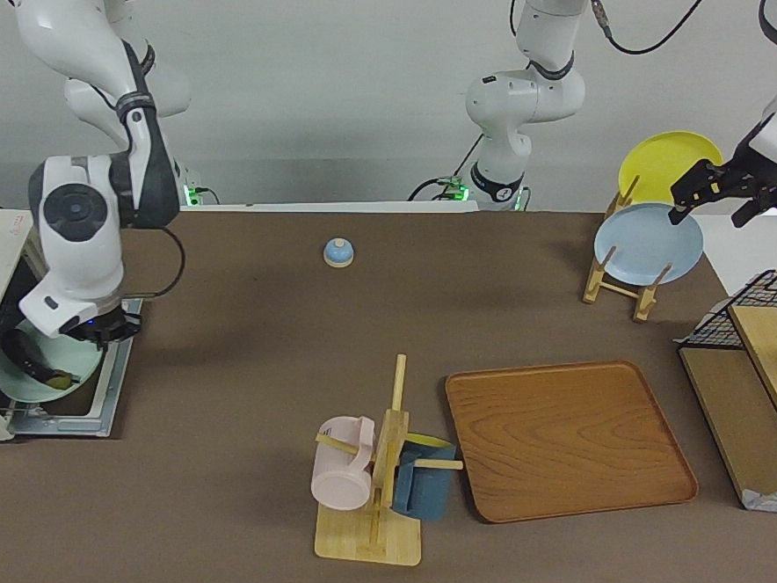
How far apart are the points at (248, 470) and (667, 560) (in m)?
0.661
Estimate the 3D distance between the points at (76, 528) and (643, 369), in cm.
102.1
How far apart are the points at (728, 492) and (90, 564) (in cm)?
101.4
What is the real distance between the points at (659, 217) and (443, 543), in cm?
72.8
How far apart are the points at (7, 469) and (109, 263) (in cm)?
46.9
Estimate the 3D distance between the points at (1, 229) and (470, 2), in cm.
131.0
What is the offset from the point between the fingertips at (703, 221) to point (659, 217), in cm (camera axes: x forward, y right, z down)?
26.6, 10.3, -5.4
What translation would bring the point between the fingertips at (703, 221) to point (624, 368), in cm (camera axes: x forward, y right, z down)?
25.2, 3.0, 23.2
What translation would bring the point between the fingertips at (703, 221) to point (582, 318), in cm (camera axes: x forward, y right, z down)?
31.5, -1.9, 13.8
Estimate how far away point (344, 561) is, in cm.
80.9
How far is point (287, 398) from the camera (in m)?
0.968
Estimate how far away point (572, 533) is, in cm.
84.0
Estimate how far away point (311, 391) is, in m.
0.977
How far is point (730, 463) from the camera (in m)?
0.905
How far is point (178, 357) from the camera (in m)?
1.014
